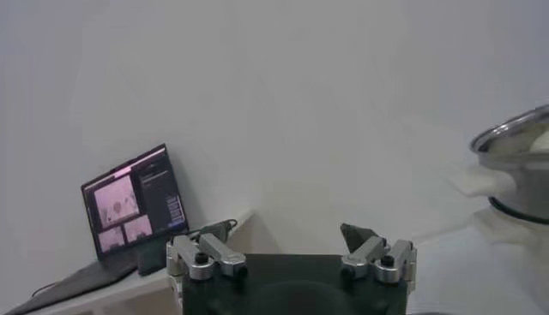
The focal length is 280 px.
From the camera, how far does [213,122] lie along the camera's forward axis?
29.86 inches

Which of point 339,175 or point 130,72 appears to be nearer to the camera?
point 339,175

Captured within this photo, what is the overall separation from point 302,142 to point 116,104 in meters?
0.584

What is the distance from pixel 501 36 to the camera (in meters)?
0.543

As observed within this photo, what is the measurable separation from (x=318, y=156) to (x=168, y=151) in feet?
1.420

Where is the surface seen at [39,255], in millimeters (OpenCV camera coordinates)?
(-876, 358, 1032)

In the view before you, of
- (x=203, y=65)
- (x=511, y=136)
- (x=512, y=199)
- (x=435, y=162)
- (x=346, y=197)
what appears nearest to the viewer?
(x=512, y=199)

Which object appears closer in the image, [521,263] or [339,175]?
[521,263]

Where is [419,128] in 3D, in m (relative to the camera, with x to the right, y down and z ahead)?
(0.311, -0.065, 0.611)

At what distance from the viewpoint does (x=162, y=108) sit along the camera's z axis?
0.801m

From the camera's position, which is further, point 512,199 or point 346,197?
point 346,197

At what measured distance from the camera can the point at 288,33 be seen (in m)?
0.669

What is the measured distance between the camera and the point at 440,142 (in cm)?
60.2

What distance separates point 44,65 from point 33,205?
1.627 feet

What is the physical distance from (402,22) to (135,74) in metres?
0.715

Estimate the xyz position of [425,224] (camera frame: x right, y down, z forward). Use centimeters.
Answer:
(33.7, 14.8, 63.0)

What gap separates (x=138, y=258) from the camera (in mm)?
531

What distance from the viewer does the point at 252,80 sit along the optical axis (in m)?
0.710

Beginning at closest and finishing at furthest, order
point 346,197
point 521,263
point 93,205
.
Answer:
point 521,263 < point 346,197 < point 93,205

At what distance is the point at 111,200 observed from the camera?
86.7cm

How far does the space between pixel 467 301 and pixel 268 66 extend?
60.3cm

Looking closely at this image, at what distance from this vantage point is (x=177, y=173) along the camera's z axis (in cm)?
81.2

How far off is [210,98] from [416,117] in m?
0.505
